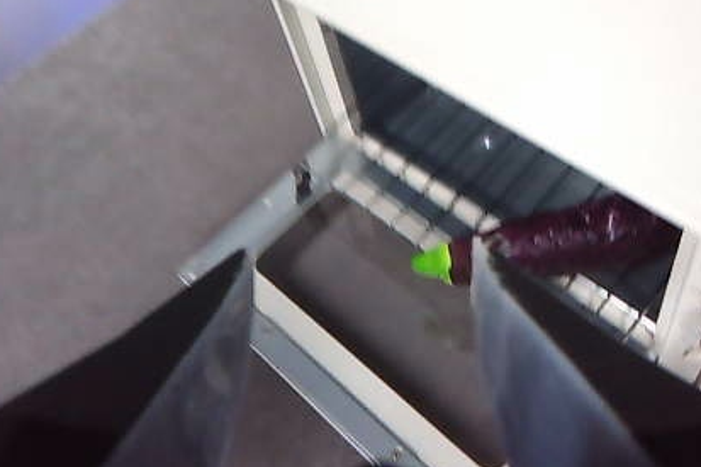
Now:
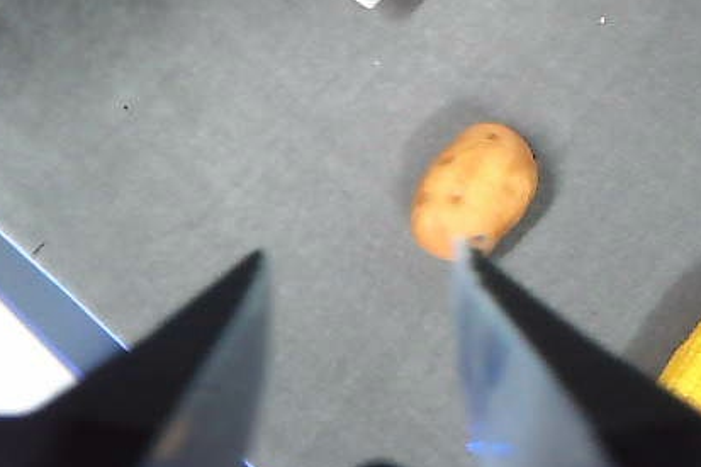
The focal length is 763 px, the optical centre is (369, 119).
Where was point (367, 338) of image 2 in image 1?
out of view
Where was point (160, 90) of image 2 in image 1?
out of view
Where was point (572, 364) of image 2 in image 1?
on the gripper
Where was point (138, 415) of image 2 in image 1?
on the gripper
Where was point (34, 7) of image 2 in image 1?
out of view
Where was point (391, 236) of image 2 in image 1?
out of view
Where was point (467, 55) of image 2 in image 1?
out of view
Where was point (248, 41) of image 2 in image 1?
out of view
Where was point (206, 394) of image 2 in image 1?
on the gripper
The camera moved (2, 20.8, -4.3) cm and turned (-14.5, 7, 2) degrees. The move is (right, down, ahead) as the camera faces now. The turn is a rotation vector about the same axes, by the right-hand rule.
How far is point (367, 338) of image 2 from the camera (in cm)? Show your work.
Same point in image 1: out of view, so can't triangulate
Depth by eye ≈ 46.4 cm
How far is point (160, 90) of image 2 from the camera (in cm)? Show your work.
Same point in image 1: out of view, so can't triangulate
Depth by eye ≈ 54.0 cm
